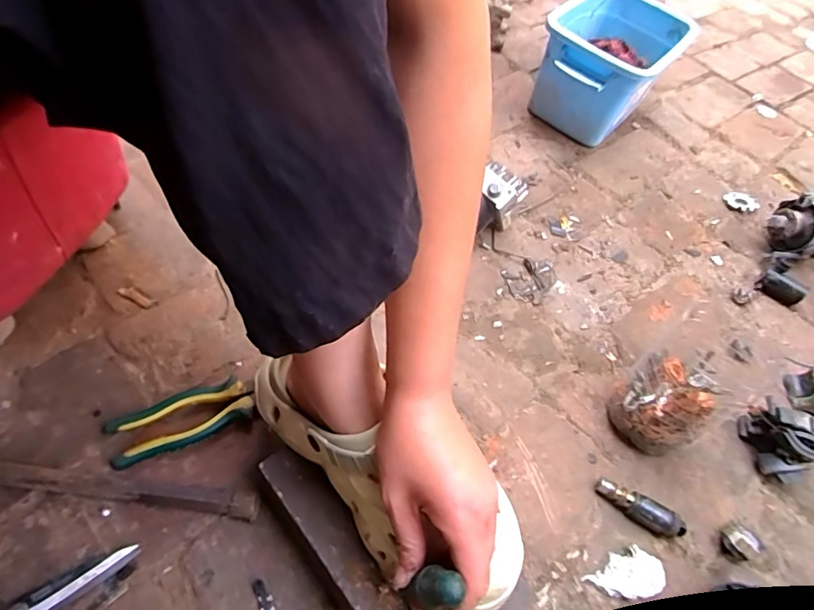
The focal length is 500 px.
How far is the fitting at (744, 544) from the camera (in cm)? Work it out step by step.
Opposite edges: (720, 546), (764, 546)
Physical size ≈ 4.3 cm
Apparent size = 764 − 720 = 44 px
Distance from the camera = focal length × physical size / apparent size = 500 × 4.3 / 44 = 48.9 cm
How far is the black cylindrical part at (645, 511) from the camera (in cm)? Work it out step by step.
Opposite edges: (594, 483), (684, 534)
Physical size ≈ 10.4 cm
Apparent size = √((684 − 594)² + (534 − 483)²) = 103 px
Distance from the camera = focal length × physical size / apparent size = 500 × 10.4 / 103 = 50.5 cm
